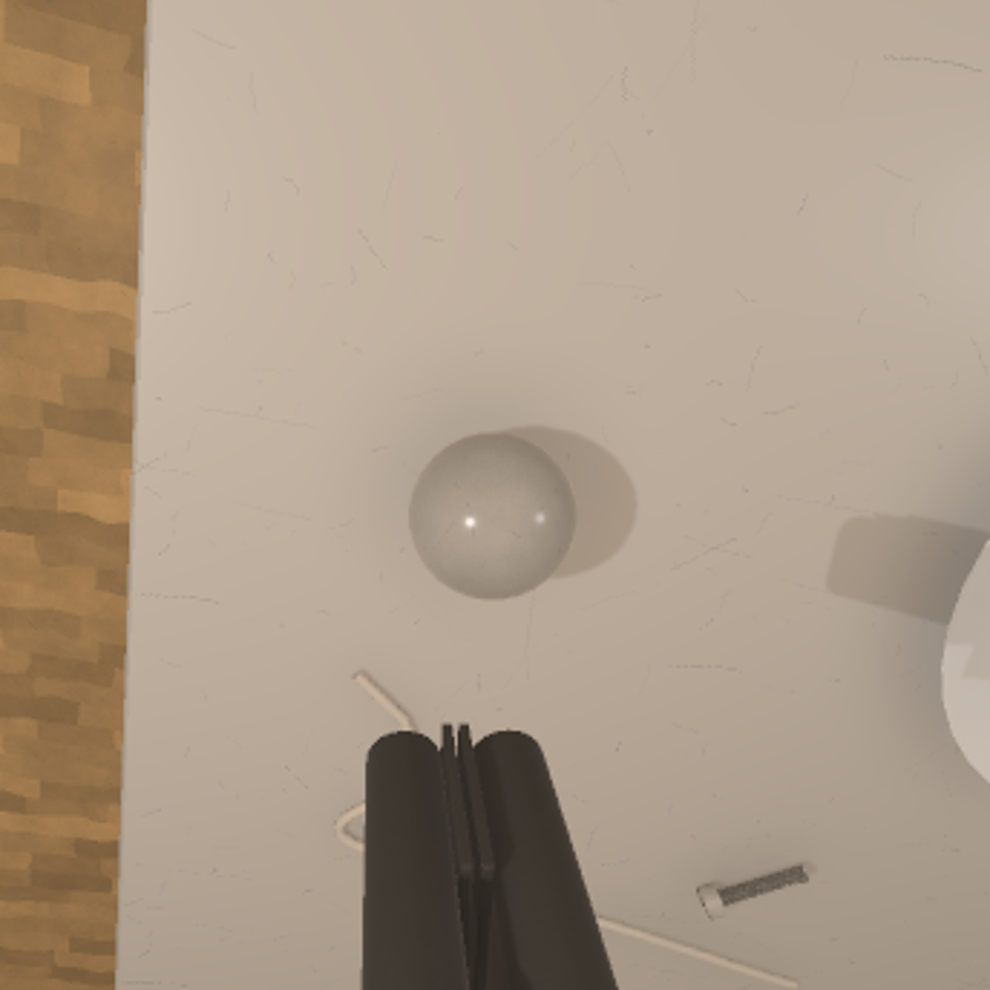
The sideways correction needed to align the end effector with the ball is 2.5 cm to the right.
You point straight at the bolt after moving 16.1 cm to the right and 21.5 cm down.
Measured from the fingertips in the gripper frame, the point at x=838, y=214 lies 14.3 cm to the right, 7.4 cm up and 18.9 cm forward.
